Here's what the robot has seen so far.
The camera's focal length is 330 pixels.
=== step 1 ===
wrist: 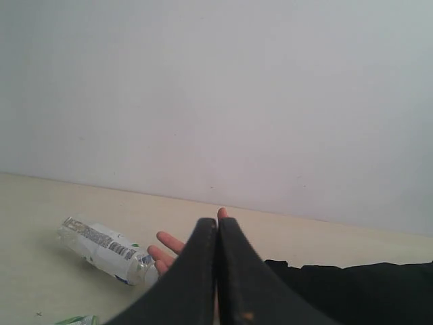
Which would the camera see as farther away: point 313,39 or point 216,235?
point 313,39
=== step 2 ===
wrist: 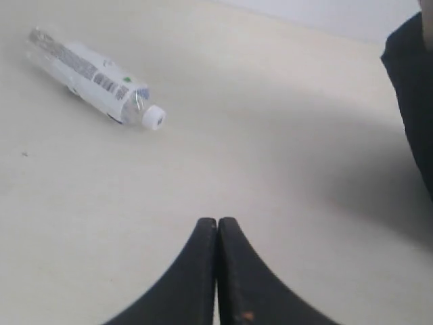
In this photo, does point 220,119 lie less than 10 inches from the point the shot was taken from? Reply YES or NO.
NO
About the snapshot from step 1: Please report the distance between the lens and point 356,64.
25.1 inches
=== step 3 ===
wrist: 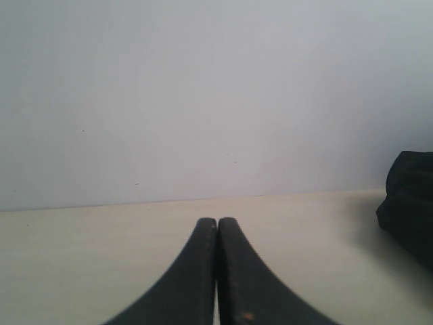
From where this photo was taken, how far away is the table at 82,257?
21.0 inches
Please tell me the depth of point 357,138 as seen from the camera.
28.0 inches
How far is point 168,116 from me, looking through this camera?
26.2 inches
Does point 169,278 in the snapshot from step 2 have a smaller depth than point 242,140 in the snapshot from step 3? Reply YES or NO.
YES
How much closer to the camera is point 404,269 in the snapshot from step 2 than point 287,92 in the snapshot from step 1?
10.7 inches
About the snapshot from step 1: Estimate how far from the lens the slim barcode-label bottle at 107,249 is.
21.3 inches
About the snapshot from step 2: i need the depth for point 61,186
16.1 inches
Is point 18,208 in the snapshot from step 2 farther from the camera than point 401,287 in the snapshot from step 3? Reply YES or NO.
NO
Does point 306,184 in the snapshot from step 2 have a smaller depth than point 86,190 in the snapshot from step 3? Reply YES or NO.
YES
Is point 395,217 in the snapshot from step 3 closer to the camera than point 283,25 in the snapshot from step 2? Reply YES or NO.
YES
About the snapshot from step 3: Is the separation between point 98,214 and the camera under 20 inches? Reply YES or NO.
NO
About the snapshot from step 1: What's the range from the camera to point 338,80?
25.8 inches
